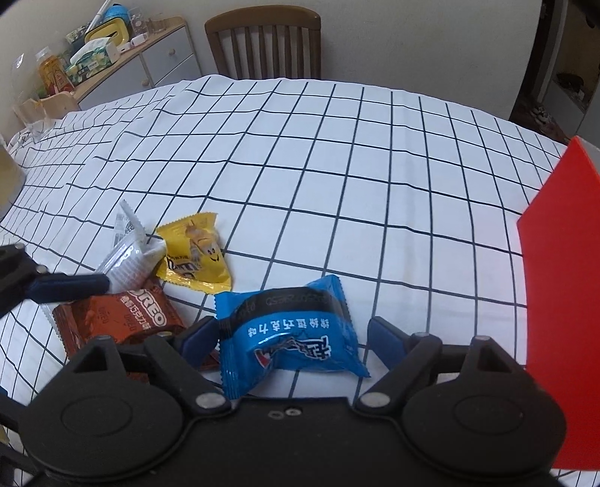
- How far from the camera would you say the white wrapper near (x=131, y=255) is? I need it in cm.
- 17.1 centimeters
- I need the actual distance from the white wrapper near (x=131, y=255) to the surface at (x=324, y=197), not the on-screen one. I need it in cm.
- 15.4 centimeters
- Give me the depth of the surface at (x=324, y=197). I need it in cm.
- 22.2 centimeters
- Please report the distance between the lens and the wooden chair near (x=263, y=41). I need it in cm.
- 76.8 centimeters
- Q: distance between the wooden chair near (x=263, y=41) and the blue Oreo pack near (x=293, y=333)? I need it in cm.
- 101.9 centimeters
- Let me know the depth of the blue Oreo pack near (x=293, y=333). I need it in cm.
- 13.0 centimeters
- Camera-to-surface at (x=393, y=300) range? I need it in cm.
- 17.4 centimeters
